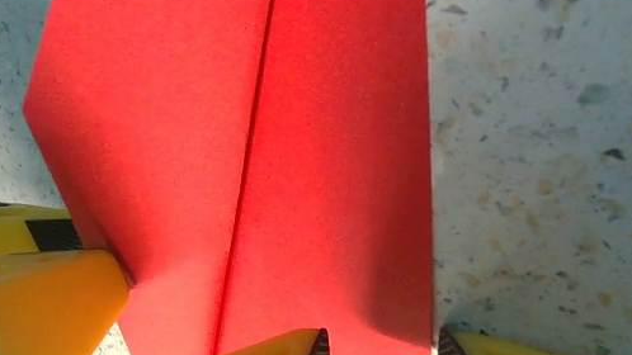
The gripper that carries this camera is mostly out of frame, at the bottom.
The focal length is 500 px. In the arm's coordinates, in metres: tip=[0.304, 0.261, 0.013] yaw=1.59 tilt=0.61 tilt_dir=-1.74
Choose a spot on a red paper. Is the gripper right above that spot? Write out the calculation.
Red paper: pixel (138, 105)
Going straight down, the gripper lands at: (403, 335)
Gap right in the image ≈ -0.072 m
Gap up in the image ≈ 0.038 m
Image right, in the arm's axes = (cos(yaw), sin(yaw)) = (cos(1.59), sin(1.59)) = (-0.019, 1.000)
Image up, in the arm's axes = (-sin(yaw), cos(yaw)) = (-1.000, -0.019)
Move = gap right · image right + gap up · image up = -0.072 · (-0.019, 1.000) + 0.038 · (-1.000, -0.019) = (-0.037, -0.073) m
Target = tip + move = (0.304, 0.261) + (-0.037, -0.073) = (0.267, 0.188) m
Length of the move = √((-0.037)² + (-0.073)²) = 0.082 m
Lined up (within 0.02 m)? 0.082 ≥ 0.02, so no
